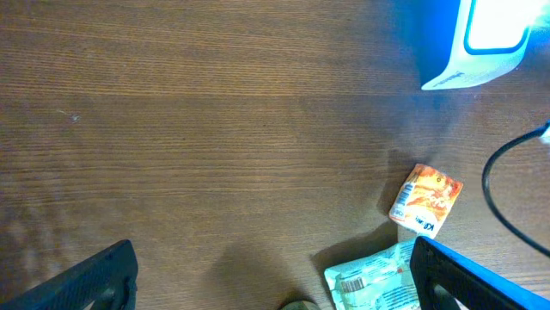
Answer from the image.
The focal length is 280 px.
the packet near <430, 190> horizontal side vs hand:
right
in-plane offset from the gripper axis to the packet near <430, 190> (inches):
7.0 to the right, 4.1 down
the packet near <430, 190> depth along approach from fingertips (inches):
7.9
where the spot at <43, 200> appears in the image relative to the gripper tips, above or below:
above
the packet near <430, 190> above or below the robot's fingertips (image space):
above
